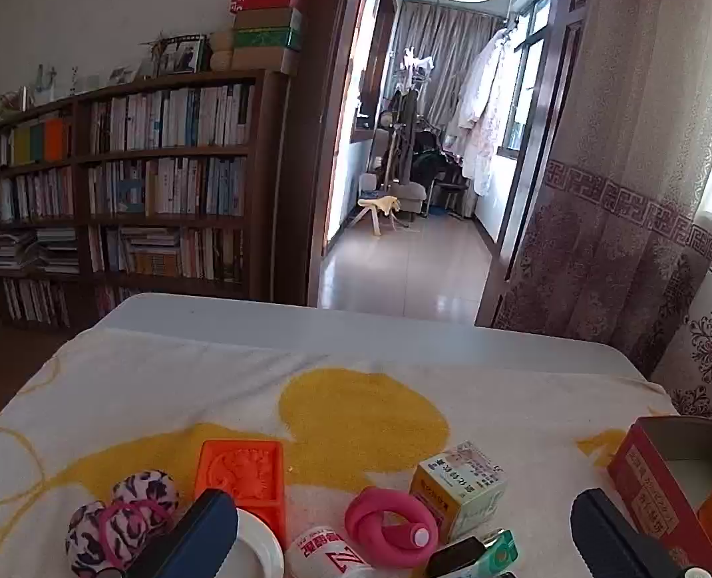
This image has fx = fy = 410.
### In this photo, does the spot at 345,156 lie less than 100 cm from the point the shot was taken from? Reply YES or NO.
NO.

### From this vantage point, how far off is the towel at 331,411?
35.9 cm.

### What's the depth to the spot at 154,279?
148.1 cm.

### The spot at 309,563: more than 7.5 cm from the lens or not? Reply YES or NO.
YES.

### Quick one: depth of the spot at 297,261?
160.4 cm.

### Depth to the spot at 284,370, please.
41.3 cm.

